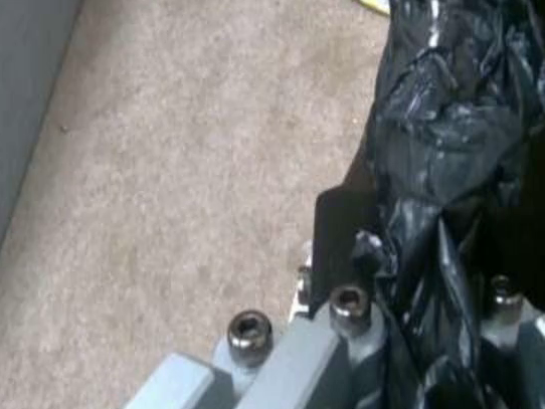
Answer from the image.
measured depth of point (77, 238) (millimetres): 600
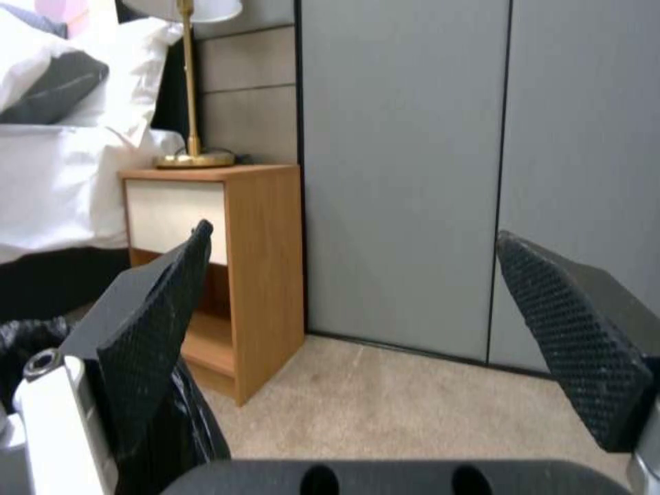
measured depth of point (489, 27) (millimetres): 794
